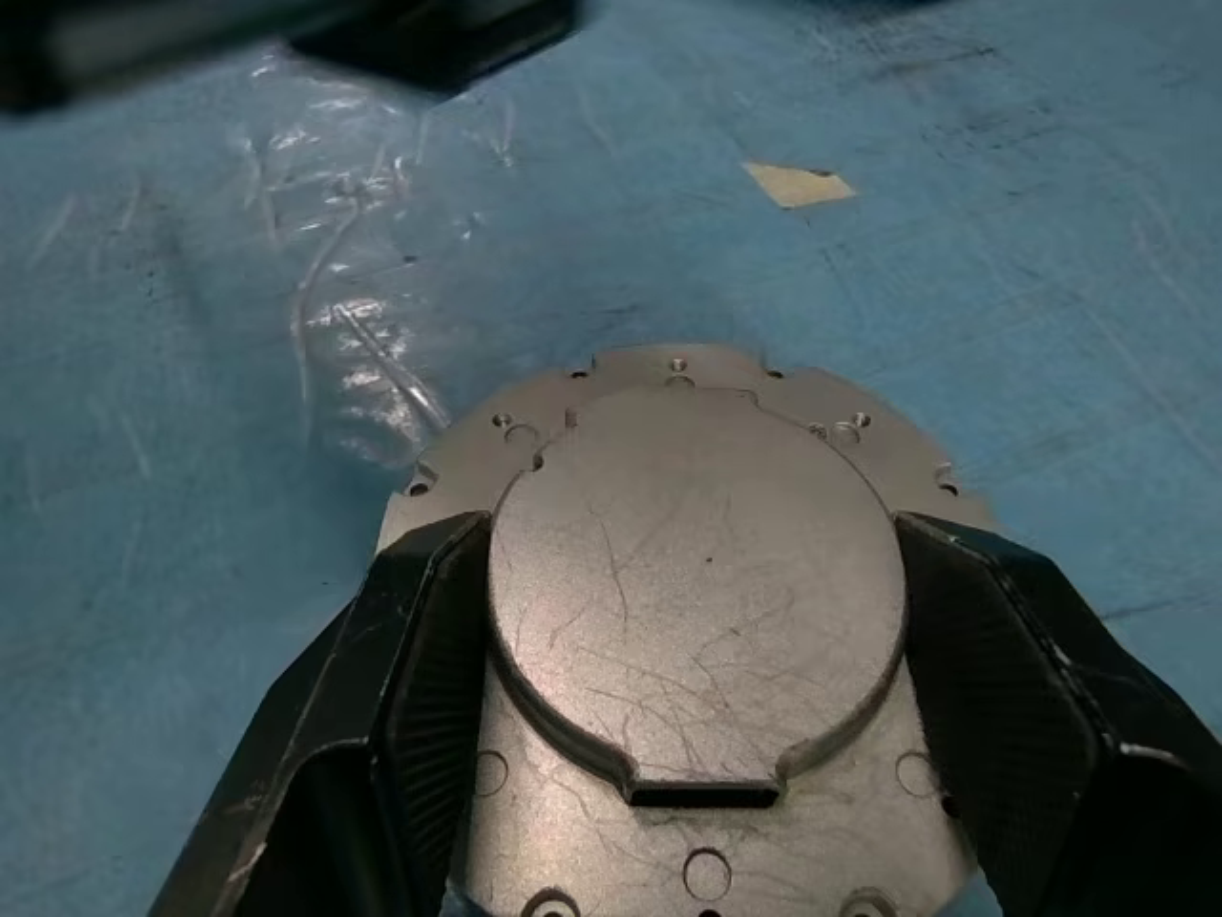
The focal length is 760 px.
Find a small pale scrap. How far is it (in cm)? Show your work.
Position in the image: (791, 186)
Edges: (758, 184), (855, 195)
Apparent size = √((855 − 758)² + (195 − 184)²) = 98 px
Physical size ≈ 2.9 cm
Distance = focal length × physical size / apparent size = 760 × 2.9 / 98 = 22.5 cm
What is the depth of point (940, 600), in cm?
8.6
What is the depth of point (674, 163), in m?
0.24
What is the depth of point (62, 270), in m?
0.21
